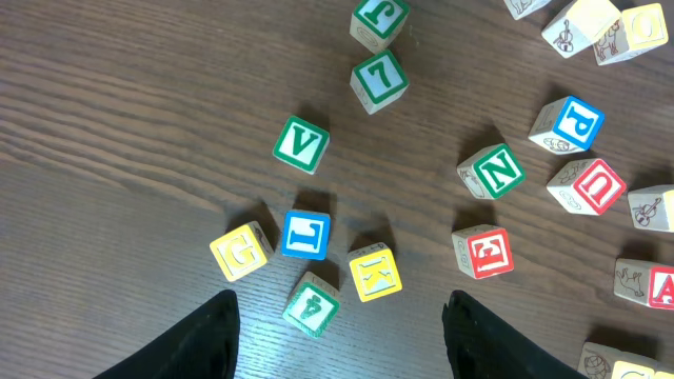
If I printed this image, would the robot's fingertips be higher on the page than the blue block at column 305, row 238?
No.
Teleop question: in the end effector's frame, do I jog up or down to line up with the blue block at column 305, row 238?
In gripper coordinates, pointing straight at the blue block at column 305, row 238 requires the gripper to move down.
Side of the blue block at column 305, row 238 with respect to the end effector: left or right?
Measured against the claw, the blue block at column 305, row 238 lies left.
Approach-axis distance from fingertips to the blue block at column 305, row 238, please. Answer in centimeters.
The fingertips would draw level with the blue block at column 305, row 238 after a forward move of 12 centimeters.
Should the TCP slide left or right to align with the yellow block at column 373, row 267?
To reach the yellow block at column 373, row 267, the hand has to go right.
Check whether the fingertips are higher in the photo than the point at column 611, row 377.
Yes.
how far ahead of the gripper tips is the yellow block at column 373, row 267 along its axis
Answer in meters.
Counting only the direction the gripper points, the yellow block at column 373, row 267 is ahead of the jaw tips by 0.12 meters.
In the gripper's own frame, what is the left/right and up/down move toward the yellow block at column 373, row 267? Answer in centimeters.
In gripper coordinates, pointing the fingers straight at the yellow block at column 373, row 267 calls for a shift of 2 centimeters to the right and 8 centimeters down.
